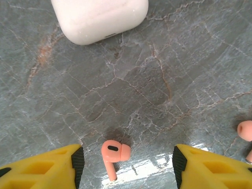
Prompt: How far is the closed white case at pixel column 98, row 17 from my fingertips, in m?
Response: I'd put it at 0.08m.

